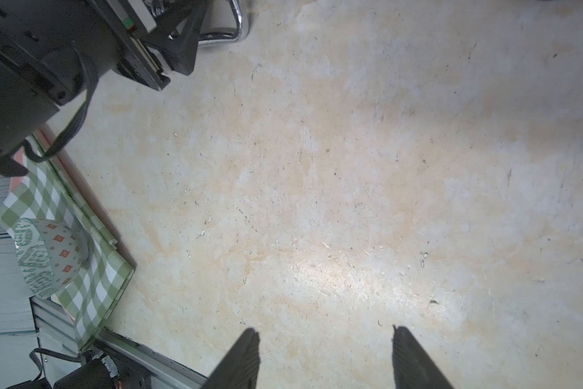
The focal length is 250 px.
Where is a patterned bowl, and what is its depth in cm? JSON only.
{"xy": [49, 256], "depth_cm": 36.1}
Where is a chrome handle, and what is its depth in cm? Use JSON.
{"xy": [230, 28], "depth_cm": 24.2}
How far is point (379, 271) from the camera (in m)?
0.217
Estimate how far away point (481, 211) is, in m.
0.179
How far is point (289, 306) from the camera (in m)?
0.265
